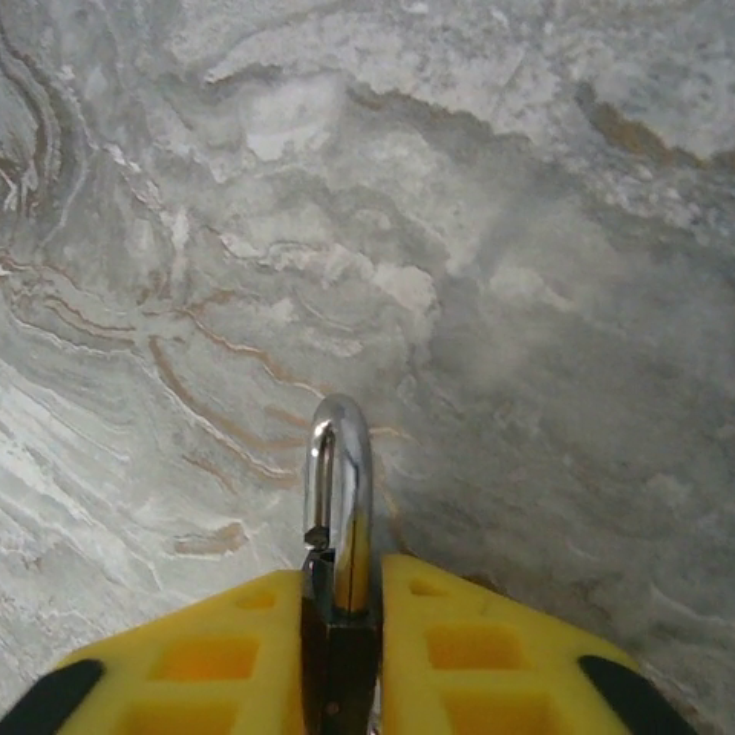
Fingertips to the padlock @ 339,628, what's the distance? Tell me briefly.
Close to 0.01 m.
